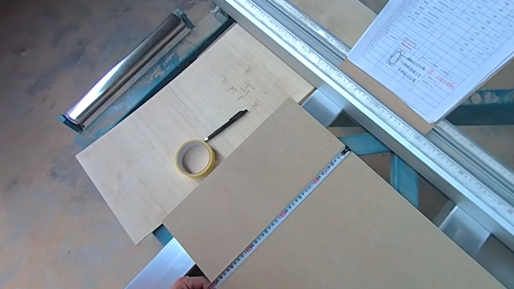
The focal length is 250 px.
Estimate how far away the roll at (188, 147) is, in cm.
61.7
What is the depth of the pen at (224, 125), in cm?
64.7
